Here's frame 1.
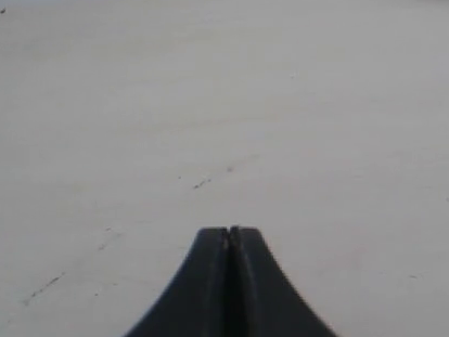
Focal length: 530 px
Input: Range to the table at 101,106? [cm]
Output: 47 centimetres.
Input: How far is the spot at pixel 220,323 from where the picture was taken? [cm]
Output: 9 centimetres.
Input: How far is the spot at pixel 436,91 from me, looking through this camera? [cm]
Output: 44 centimetres.
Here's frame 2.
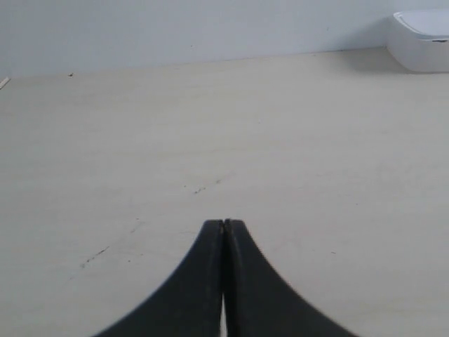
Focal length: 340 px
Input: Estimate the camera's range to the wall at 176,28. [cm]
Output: 63 centimetres.
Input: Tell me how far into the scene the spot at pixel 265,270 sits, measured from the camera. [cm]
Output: 8 centimetres.
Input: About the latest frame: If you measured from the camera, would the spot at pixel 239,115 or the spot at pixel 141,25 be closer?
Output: The spot at pixel 239,115.
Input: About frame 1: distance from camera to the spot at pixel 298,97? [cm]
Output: 45 centimetres.
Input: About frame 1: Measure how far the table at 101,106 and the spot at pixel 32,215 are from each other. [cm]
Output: 13 centimetres.
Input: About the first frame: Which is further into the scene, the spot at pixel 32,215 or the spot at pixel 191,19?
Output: The spot at pixel 191,19.
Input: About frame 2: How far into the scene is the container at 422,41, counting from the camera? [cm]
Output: 54 centimetres.
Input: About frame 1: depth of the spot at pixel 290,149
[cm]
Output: 40 centimetres.
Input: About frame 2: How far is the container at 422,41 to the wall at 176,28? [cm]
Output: 41 centimetres.
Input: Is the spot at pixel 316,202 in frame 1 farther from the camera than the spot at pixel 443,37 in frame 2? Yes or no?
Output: No.
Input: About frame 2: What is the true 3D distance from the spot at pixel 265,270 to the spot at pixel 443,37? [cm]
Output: 59 centimetres.
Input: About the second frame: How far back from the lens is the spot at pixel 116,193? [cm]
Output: 39 centimetres.
